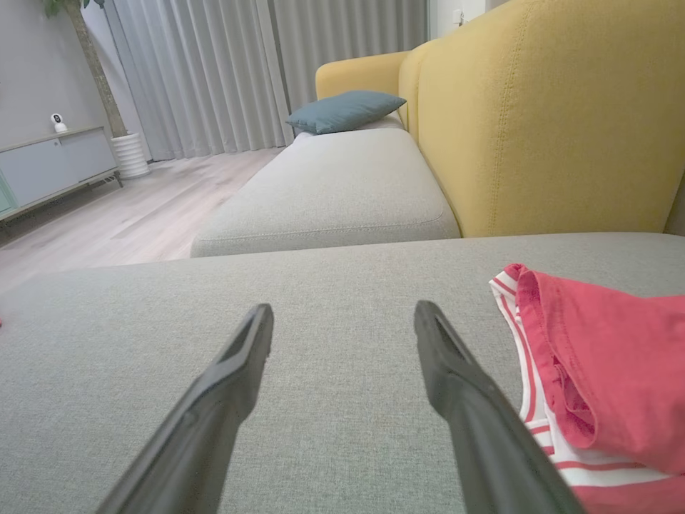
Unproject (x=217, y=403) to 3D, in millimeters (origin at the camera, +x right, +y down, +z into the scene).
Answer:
(-26, 31, 71)

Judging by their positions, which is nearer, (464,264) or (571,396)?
(571,396)

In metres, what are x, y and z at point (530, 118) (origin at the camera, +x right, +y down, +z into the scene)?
(0.267, -0.196, 0.514)

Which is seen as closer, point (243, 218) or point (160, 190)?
point (243, 218)

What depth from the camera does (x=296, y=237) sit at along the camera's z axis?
687mm

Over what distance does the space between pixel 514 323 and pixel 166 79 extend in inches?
168.95

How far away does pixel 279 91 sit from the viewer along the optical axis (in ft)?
11.809

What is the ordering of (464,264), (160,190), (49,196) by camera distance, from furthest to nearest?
(160,190) > (49,196) > (464,264)

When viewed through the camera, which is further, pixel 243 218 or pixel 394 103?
pixel 394 103

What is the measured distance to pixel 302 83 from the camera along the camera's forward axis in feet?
11.774

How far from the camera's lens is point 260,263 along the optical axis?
48.5 cm

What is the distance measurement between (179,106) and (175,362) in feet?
13.564

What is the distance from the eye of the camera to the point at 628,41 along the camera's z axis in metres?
0.460

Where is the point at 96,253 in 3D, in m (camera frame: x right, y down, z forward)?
(-1.184, -0.020, 1.665)

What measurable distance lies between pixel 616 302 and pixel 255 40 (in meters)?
3.923

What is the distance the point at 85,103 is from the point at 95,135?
1.938ft

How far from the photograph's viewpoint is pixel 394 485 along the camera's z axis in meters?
0.196

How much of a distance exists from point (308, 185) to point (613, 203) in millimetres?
581

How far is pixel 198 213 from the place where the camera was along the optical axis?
2.045 metres

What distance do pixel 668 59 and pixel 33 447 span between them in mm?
810

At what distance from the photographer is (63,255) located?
67.08 inches

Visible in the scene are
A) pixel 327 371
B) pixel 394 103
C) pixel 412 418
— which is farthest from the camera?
pixel 394 103

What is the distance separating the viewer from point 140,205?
7.720 feet
